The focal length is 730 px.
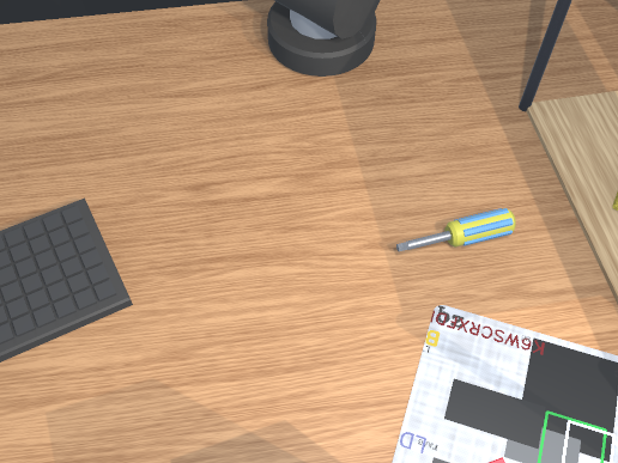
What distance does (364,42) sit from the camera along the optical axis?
82.0 cm

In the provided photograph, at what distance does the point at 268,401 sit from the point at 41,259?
0.831 ft

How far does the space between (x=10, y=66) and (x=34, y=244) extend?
0.270m

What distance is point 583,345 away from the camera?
652 mm

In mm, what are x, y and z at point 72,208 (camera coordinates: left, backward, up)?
(231, -706, 22)

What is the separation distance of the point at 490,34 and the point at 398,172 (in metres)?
0.244

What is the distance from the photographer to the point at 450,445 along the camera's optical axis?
1.964ft

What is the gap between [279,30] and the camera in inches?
32.51

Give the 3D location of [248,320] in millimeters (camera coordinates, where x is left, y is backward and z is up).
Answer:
(55, -661, -81)

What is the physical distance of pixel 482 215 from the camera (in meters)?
0.697

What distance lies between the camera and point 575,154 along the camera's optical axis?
30.18 inches

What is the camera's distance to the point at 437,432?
60.5cm

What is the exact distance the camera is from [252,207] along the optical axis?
2.399 feet

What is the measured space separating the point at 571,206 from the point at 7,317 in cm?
55.0

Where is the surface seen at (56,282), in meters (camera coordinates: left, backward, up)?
(0.232, -0.663, -0.047)

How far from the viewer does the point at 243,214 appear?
2.382 ft
